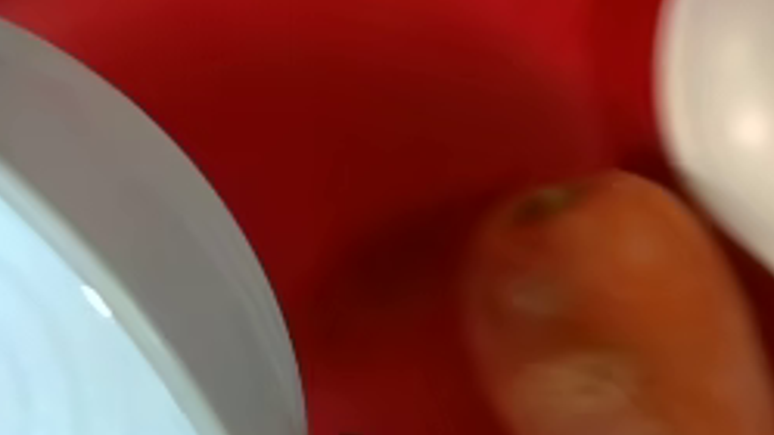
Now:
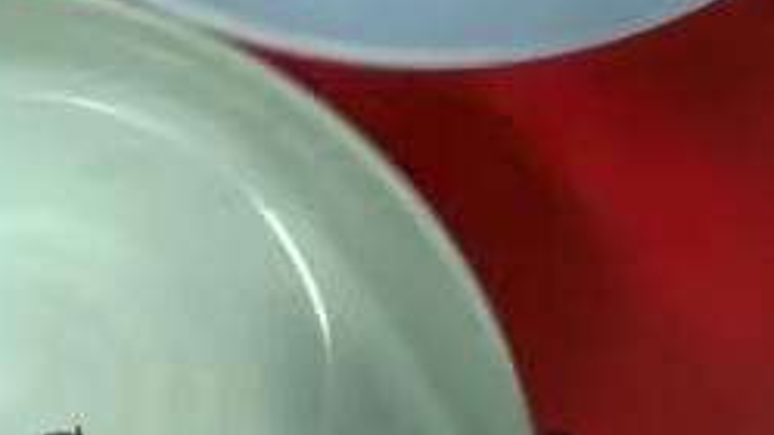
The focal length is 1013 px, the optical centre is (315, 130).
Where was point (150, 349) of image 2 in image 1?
out of view
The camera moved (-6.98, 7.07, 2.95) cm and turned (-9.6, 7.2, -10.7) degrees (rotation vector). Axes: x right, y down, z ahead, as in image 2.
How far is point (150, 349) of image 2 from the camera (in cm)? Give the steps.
Match in image 1: out of view, so can't triangulate
Depth by eye ≈ 13.2 cm
